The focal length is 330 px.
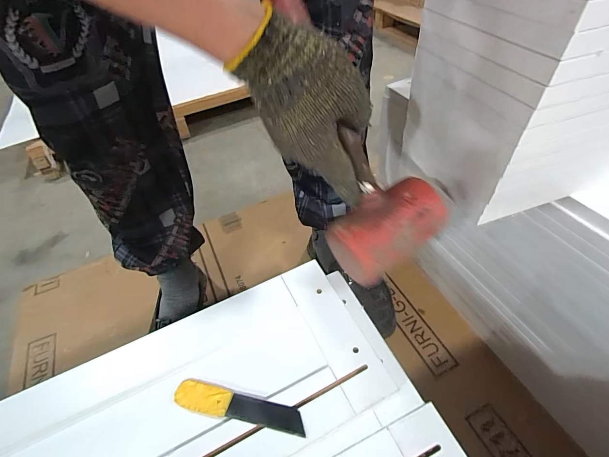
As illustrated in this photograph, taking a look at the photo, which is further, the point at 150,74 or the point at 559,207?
the point at 150,74

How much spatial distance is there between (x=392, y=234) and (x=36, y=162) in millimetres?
1292

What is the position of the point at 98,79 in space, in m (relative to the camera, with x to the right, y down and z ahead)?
(-0.200, -0.144, 0.318)

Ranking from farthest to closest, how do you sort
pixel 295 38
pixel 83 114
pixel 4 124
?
pixel 4 124 > pixel 83 114 > pixel 295 38

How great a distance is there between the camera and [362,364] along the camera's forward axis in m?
0.265

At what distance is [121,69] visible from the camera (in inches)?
13.27

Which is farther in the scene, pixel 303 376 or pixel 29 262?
pixel 29 262

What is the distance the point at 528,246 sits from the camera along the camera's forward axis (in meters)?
0.390

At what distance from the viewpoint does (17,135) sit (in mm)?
1242

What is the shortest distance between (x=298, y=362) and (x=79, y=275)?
2.088 feet

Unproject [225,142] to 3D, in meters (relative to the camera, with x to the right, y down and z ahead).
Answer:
(-0.317, -0.345, 1.315)

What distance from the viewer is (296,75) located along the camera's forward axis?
214 millimetres

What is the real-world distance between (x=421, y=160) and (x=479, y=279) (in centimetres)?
23.1

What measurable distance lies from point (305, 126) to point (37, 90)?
24.5cm

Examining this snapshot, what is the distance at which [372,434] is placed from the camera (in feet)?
0.811

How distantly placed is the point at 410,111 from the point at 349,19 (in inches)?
4.60

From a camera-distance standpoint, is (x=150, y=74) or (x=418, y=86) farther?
(x=150, y=74)

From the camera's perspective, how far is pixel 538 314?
422 mm

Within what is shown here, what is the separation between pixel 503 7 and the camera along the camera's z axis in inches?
8.64

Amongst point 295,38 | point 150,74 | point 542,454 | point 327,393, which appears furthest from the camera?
point 542,454

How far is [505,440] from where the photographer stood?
454 millimetres

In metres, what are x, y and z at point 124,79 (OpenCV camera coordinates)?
(-0.189, -0.156, 0.344)
